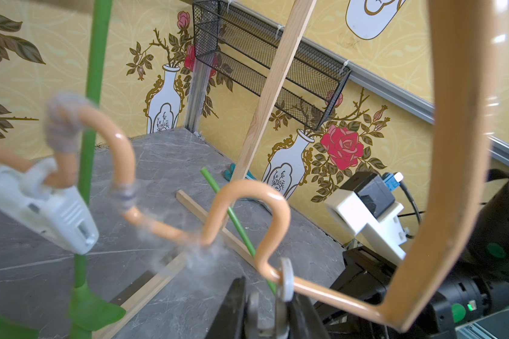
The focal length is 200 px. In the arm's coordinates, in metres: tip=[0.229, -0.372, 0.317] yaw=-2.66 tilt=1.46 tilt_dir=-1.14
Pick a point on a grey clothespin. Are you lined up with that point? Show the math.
Grey clothespin: pixel (285, 278)
Going straight down, the gripper lands at: (263, 289)
Offset right in the image ≈ 0.001 m
Offset up in the image ≈ -0.006 m (measured parallel to the ground, though from here the point appears above the landing spot)
Image right, in the arm's axes = (cos(yaw), sin(yaw)) = (cos(-2.66), sin(-2.66)) = (-0.886, -0.463)
Image up, in the arm's axes = (-sin(yaw), cos(yaw)) = (0.463, -0.886)
Move = offset right · image right + offset up · image up = 0.001 · (-0.886, -0.463) + (-0.006) · (0.463, -0.886) = (-0.004, 0.005) m
New position = tip + move = (0.229, -0.372) + (-0.004, 0.005) = (0.225, -0.367) m
Distance to move = √((-0.004)² + 0.005²) = 0.006 m
Lined up (within 0.02 m)? 0.006 < 0.02, so yes
